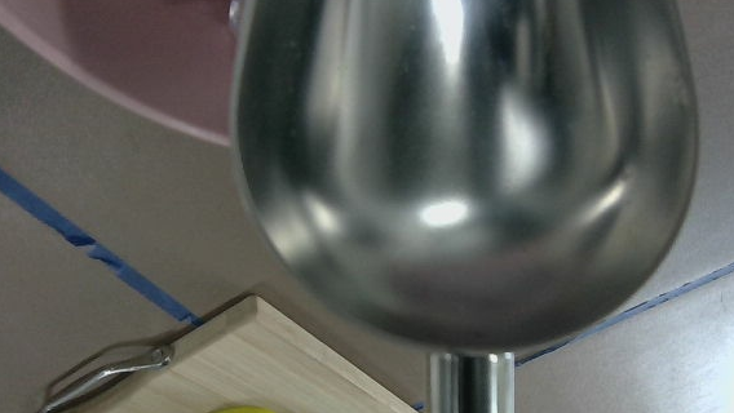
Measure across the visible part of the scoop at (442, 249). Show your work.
True size ≈ 7.3 cm
Endpoints: (274, 249), (666, 249)
Apparent size = 666 − 274 = 392 px
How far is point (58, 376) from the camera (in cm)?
35.3
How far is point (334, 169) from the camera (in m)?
0.100
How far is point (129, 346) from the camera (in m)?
0.350
